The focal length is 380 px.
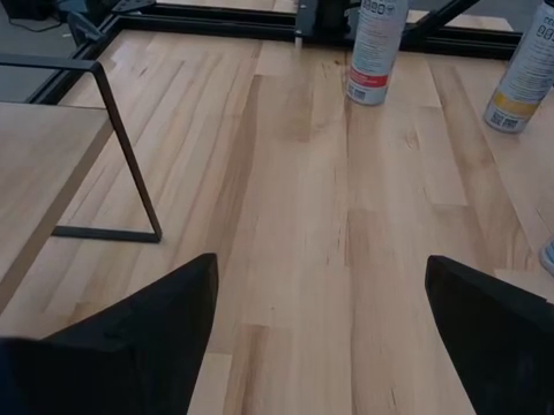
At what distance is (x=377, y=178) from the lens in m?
0.427

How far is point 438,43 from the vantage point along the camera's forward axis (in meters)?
0.628

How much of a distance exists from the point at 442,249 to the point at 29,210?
337 millimetres

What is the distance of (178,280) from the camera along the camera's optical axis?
8.6cm

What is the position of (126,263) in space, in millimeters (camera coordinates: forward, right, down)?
(351, -138, 52)

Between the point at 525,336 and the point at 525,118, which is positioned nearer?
the point at 525,336

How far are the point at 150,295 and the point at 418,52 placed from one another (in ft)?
2.246

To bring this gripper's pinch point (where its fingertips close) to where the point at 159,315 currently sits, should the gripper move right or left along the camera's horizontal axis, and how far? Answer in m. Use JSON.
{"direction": "left", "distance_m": 0.038}

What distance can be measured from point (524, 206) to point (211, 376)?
1.214 feet

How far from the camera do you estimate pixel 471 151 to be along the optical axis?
461mm

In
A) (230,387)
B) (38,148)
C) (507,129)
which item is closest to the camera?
(38,148)

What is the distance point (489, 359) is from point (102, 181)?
0.421m

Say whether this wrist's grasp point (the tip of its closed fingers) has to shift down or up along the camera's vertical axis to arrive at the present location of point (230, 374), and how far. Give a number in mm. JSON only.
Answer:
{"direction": "down", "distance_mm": 107}

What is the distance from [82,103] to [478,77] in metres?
0.596

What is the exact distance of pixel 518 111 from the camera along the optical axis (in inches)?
18.12

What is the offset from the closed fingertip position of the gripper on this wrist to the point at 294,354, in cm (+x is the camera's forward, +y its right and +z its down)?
(18.6, -0.2, 9.7)

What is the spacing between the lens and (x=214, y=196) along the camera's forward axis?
40.6cm

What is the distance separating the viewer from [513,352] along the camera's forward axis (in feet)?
0.227

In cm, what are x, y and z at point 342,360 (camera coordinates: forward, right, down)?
(29.2, 5.2, 12.1)

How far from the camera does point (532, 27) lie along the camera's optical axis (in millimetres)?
406

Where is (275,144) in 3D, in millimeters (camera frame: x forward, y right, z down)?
(464, -2, -78)

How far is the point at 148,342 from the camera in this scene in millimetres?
65

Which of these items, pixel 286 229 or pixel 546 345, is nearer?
pixel 546 345

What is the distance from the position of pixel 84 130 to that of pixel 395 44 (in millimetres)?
377

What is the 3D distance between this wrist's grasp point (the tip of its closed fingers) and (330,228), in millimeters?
273

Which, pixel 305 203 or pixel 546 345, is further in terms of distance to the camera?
pixel 305 203

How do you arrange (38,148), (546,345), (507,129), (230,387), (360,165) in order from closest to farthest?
(546,345) < (38,148) < (230,387) < (360,165) < (507,129)
